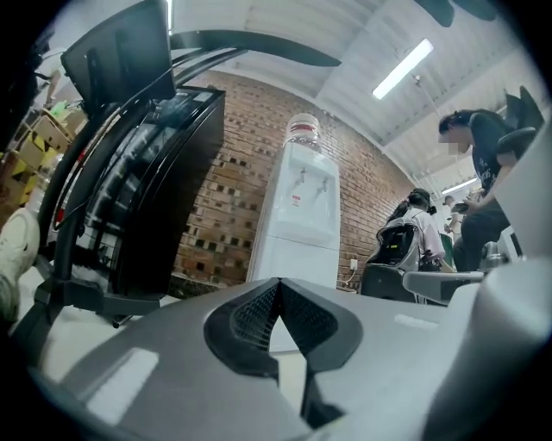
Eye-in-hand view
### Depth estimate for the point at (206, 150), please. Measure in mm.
596 millimetres

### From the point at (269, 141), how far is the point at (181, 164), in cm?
78.9 centimetres

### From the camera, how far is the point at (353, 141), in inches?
60.3 inches

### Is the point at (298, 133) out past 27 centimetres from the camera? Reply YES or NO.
YES

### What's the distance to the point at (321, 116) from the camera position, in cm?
142.7 centimetres

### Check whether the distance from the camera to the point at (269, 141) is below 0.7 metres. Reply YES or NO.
NO

